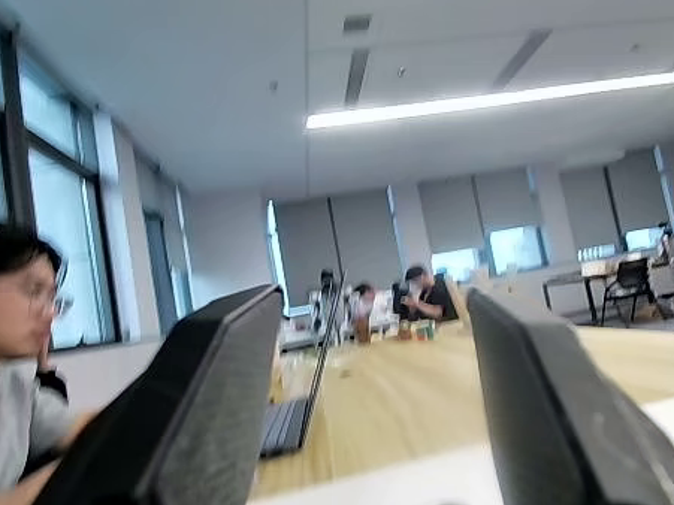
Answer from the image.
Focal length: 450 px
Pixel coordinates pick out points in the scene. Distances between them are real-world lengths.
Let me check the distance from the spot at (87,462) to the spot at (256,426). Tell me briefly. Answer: Around 0.032 m, point to point.
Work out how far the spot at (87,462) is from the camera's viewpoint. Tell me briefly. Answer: Somewhere near 0.054 m.
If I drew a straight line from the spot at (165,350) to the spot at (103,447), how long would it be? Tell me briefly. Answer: Looks like 0.017 m.
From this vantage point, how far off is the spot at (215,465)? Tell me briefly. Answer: The spot at (215,465) sits about 0.065 m away.
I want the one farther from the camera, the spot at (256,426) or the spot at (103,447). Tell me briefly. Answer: It's the spot at (256,426).
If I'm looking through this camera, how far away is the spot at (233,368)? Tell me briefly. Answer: 0.073 m from the camera.
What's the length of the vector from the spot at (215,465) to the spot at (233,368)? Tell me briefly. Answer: I'd say 0.014 m.
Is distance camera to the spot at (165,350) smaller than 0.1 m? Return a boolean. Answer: True
